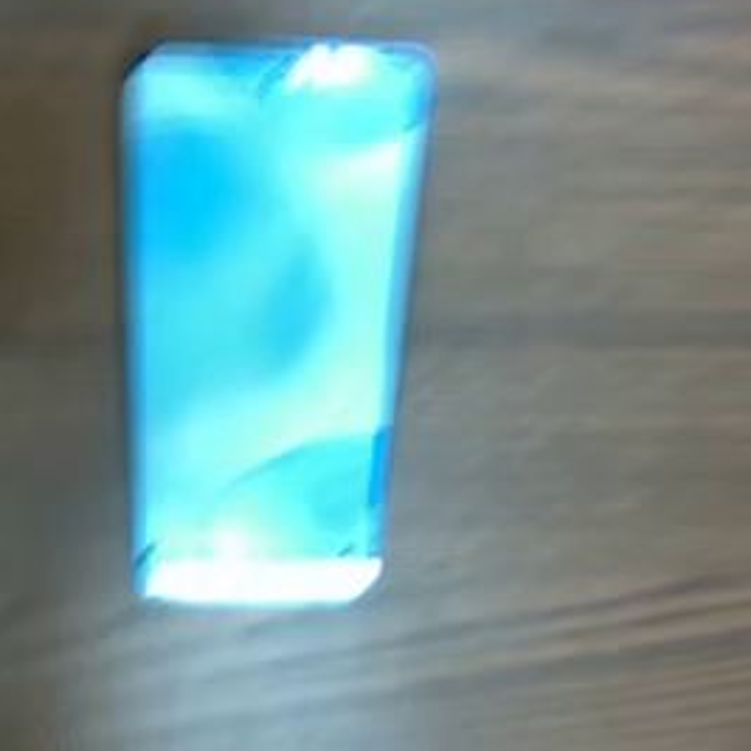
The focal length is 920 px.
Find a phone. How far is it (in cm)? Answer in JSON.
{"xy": [274, 130], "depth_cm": 22.8}
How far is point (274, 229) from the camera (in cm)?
23.8
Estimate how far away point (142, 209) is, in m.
0.237
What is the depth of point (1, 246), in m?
0.247
